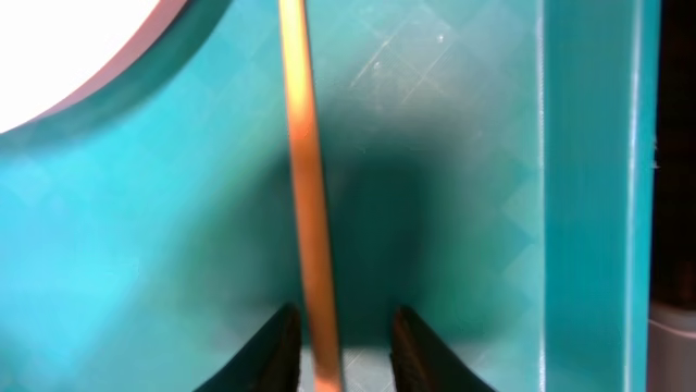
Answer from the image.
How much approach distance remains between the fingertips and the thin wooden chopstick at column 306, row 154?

1.6 centimetres.

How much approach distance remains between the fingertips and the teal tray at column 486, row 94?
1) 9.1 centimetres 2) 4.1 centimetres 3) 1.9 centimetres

3)

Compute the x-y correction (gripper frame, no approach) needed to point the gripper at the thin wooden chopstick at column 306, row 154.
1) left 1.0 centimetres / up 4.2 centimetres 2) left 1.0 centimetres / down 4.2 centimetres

1)

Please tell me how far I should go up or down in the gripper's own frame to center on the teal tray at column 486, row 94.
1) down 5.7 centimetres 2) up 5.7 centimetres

2)

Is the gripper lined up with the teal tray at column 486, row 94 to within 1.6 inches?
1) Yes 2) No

2)

